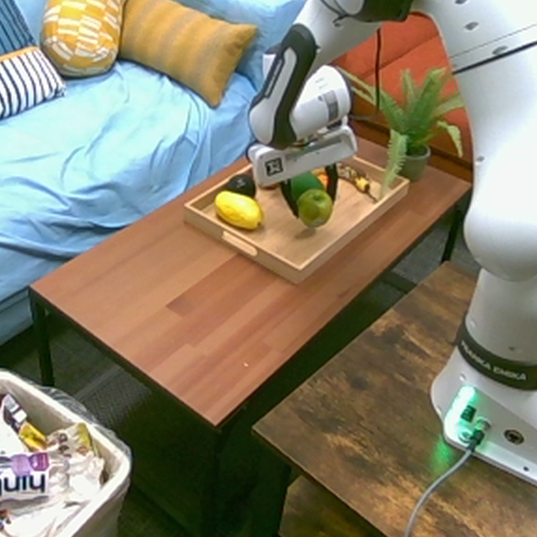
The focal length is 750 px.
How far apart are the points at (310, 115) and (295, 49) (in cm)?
14.9
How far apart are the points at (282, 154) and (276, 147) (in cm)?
16.1
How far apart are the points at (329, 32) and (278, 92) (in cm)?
13.9
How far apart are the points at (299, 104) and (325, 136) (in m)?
0.227
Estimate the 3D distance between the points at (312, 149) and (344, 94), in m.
0.180
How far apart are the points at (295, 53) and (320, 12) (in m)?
0.070
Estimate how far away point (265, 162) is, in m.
1.380
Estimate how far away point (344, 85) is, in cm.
122.7
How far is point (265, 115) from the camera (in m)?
1.199
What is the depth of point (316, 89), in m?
1.215
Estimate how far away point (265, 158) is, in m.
1.376
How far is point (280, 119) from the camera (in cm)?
117.8
